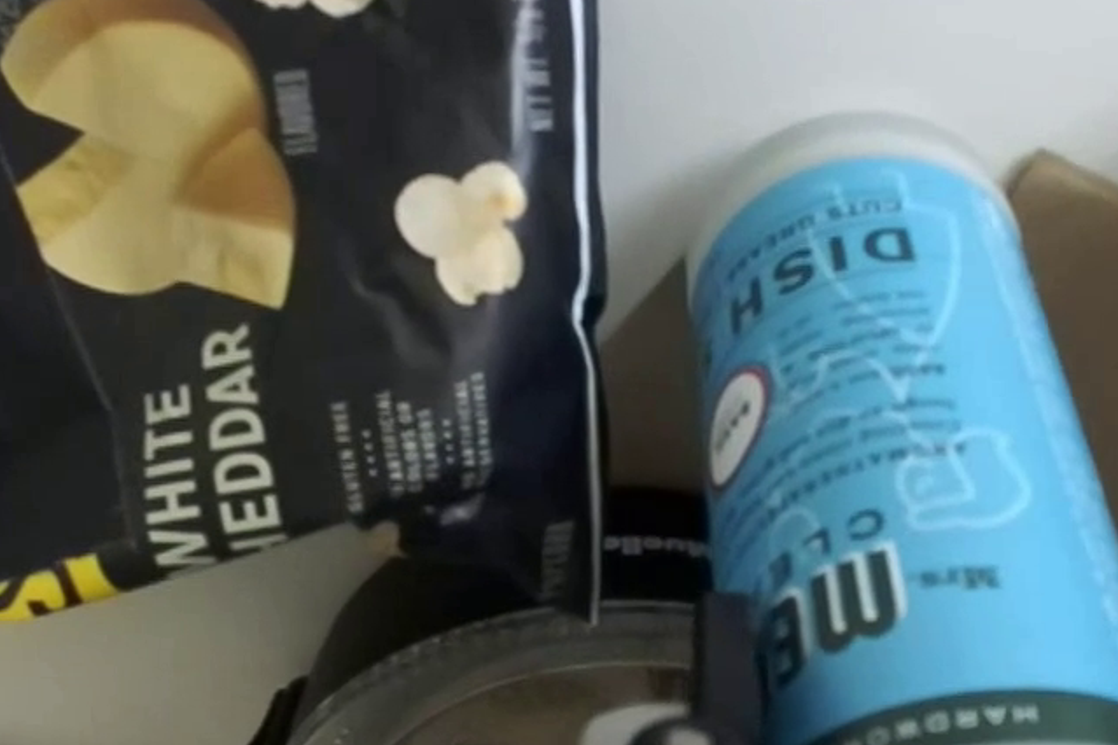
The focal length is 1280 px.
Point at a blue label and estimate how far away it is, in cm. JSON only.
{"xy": [917, 551], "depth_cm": 15.9}
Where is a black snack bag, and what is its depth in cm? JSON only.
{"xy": [102, 245], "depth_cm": 19.1}
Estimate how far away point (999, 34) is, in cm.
22.5
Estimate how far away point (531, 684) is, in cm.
26.1
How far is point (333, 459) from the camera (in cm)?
18.8
